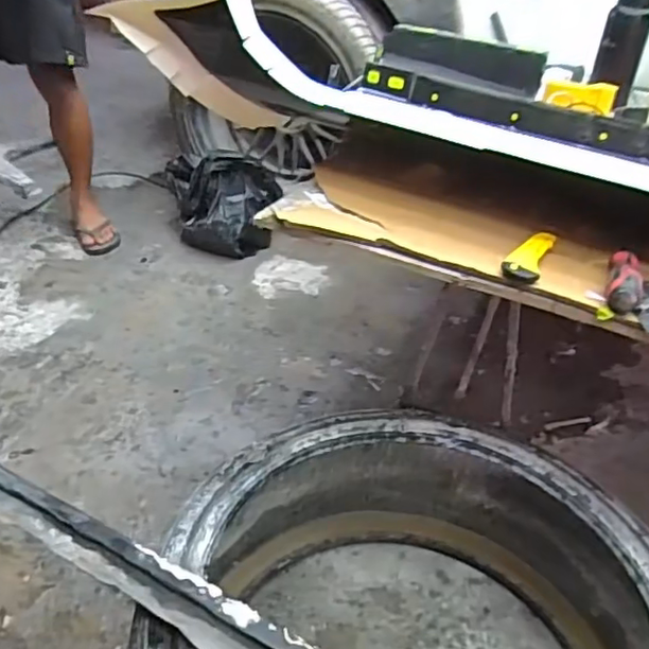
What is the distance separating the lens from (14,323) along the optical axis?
1464 mm

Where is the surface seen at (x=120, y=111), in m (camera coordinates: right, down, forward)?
(-0.789, -0.822, 2.467)

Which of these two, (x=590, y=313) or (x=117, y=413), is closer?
(x=590, y=313)

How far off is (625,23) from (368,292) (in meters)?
0.813

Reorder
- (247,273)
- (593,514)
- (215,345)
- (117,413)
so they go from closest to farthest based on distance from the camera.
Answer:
1. (593,514)
2. (117,413)
3. (215,345)
4. (247,273)

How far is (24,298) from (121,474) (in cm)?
66.1

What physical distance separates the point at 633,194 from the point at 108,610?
0.901 m

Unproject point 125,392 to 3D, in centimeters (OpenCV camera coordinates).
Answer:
(-40.2, 13.8, 129.1)

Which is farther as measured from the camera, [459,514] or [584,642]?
[459,514]

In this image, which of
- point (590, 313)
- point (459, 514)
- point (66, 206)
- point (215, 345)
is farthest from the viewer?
point (66, 206)

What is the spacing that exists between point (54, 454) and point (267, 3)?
122.8 centimetres

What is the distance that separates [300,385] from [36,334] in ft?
2.005

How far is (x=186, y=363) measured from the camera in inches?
53.91

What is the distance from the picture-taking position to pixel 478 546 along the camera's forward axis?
3.248 ft

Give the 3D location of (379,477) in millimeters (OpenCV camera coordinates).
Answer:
(88, 246, 1023)

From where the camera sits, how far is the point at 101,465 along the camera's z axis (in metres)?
1.132

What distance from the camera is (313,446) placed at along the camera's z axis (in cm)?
88.0

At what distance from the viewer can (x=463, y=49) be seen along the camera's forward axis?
1.283 metres

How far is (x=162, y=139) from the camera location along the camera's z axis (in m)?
2.521

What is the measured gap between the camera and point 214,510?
2.511ft

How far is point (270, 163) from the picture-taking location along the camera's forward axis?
198.8 cm

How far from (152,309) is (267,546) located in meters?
0.764

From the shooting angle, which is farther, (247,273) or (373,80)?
(247,273)
